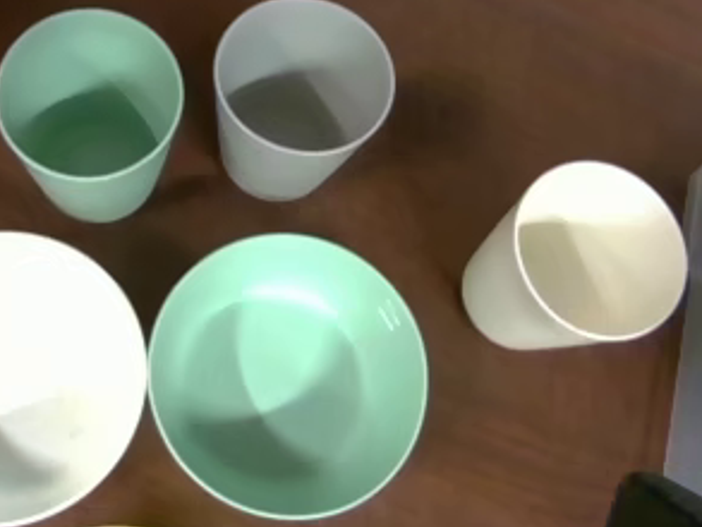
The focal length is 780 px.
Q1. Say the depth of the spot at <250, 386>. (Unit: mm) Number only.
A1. 368

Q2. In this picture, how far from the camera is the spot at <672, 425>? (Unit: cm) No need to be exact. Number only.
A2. 42

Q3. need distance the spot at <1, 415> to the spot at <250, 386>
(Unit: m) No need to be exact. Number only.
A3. 0.11

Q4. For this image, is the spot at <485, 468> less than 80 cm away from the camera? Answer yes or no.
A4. Yes

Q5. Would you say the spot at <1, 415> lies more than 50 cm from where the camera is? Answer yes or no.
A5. No

